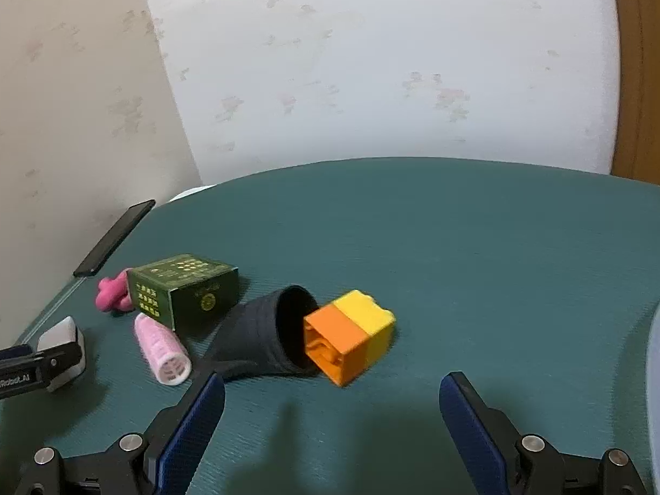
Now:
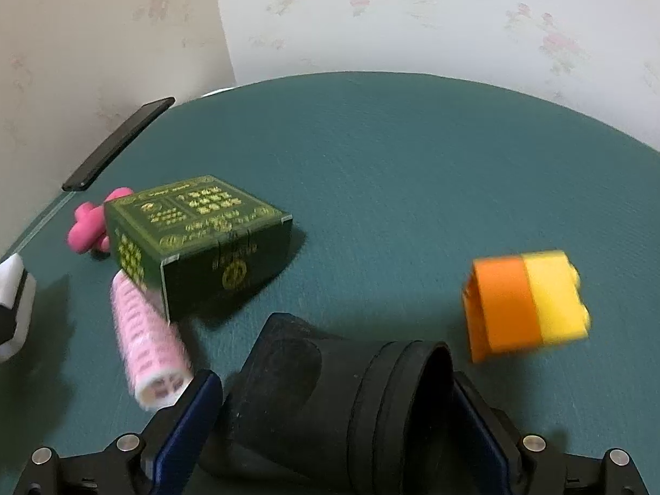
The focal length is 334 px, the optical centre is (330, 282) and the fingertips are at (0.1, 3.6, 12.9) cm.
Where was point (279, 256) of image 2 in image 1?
[234, 292]
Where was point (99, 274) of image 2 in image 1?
[119, 324]
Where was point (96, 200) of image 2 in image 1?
[111, 276]
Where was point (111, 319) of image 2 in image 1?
[136, 342]
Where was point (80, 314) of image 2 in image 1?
[108, 348]
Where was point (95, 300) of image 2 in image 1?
[118, 339]
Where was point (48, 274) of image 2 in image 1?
[82, 326]
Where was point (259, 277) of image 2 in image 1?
[223, 305]
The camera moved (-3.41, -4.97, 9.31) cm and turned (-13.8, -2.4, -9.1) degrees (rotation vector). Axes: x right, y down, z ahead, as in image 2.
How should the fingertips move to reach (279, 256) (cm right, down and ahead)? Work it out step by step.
Match in image 1: (234, 292)
Lens distortion: small
With the camera's turn undone = (234, 292) rotated by (13.8, 2.4, 9.1) degrees = (253, 196)
Disparity in y = 196 - 256 = -60 px
Pixels from centre = 196 - 282 = -86 px
Depth = (focal length · move down - pixels from centre · move ahead) / disparity = (334 · (-4.97) - (-86) · 9.31) / (-60) = (-1659.98 - (-800.66)) / (-60) = -859.32 / (-60) = 14.3 cm
Right of the camera = (x - centre x) · depth / focal length = (279 - 330) · 14.3 / 334 = -2.2 cm
Down from the camera = (y - centre y) · depth / focal length = (256 - 282) · 14.3 / 334 = -1.1 cm
Offset = (right, down, depth) - fingertips = (-2.2, -1.1, 14.3) - (0.1, 3.6, 12.9) = (-2.3, -4.7, 1.4) cm
Would closing now pinch that exact spot? no
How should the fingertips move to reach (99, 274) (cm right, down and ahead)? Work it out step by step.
Match in image 1: (119, 324)
Lens distortion: too large to triangulate
Depth by eye ≈ 18.4 cm
Right of the camera ≈ -15.4 cm
Down from the camera ≈ -0.6 cm
Offset = (right, down, depth) - fingertips = (-15.4, -0.6, 18.4) - (0.1, 3.6, 12.9) = (-15.5, -4.2, 5.5) cm
Would closing now pinch that exact spot? no
